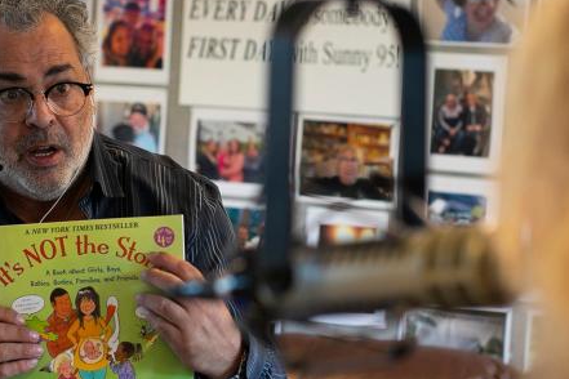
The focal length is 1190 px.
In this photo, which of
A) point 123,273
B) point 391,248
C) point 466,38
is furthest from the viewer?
point 466,38

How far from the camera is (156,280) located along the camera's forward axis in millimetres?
1837

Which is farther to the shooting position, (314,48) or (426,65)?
(314,48)

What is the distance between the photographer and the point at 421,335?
335 cm

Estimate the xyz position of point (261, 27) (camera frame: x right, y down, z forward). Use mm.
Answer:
(-67, -470, 3459)

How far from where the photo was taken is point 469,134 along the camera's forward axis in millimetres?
3295

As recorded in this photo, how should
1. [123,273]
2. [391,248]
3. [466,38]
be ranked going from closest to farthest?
1. [391,248]
2. [123,273]
3. [466,38]

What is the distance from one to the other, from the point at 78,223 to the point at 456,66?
1693mm

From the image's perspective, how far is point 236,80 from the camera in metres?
3.49

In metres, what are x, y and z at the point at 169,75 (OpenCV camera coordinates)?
(-0.34, -0.34, 3.55)

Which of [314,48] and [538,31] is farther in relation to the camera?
[314,48]

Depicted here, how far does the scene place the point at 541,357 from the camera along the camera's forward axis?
0.82 m

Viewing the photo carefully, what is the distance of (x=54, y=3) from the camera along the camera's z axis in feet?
7.19

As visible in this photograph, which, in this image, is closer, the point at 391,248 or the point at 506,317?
the point at 391,248

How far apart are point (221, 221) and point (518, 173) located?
149cm

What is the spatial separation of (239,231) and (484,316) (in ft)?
2.41

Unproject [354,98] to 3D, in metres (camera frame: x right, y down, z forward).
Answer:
(0.20, -0.26, 3.38)

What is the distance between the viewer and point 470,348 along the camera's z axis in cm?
330

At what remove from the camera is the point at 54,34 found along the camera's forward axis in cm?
217

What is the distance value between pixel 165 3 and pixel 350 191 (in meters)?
0.80

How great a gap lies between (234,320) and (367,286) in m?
1.16

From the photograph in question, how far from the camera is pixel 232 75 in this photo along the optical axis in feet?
11.4

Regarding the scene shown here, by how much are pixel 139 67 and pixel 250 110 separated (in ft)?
1.22
